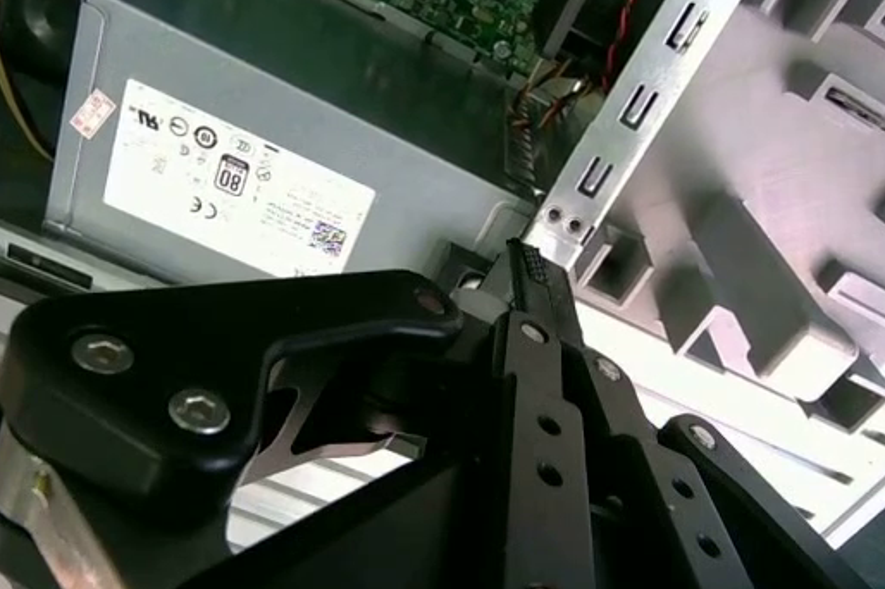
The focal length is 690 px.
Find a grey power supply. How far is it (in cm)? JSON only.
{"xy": [259, 128], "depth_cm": 20.1}
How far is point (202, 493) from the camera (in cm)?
7.3
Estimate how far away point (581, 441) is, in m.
0.098
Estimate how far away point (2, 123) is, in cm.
28.1
